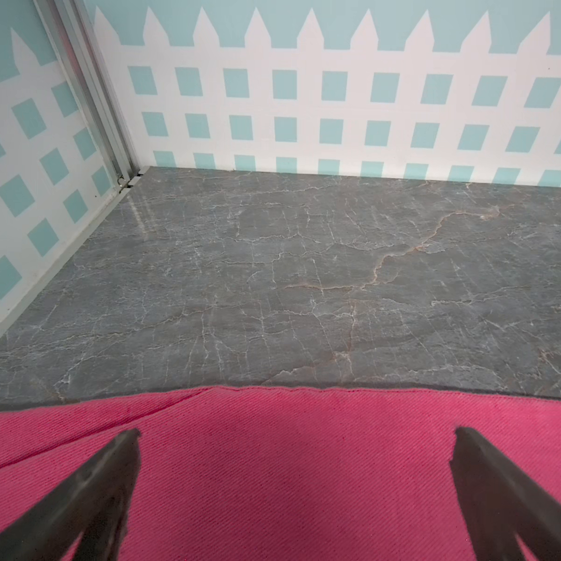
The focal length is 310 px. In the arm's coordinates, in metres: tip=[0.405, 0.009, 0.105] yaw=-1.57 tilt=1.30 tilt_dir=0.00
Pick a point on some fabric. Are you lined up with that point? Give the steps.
Fabric: at (277, 472)
Going straight down, the gripper lands at: (299, 527)
Error right in the picture ≈ -0.011 m
Error up in the picture ≈ 0.023 m
Picture right, in the arm's axes = (cos(yaw), sin(yaw)) = (cos(-1.57), sin(-1.57)) = (0.001, -1.000)
Picture up, in the arm's axes = (-sin(yaw), cos(yaw)) = (1.000, 0.001)
Move = error right * picture right + error up * picture up = -0.011 * (0.001, -1.000) + 0.023 * (1.000, 0.001) = (0.023, 0.011) m
Target = tip + move = (0.405, 0.009) + (0.023, 0.011) = (0.428, 0.020) m
Distance to move = sqrt(0.023^2 + 0.011^2) = 0.025 m
Lined up (within 0.02 m)? 0.025 >= 0.02, so no
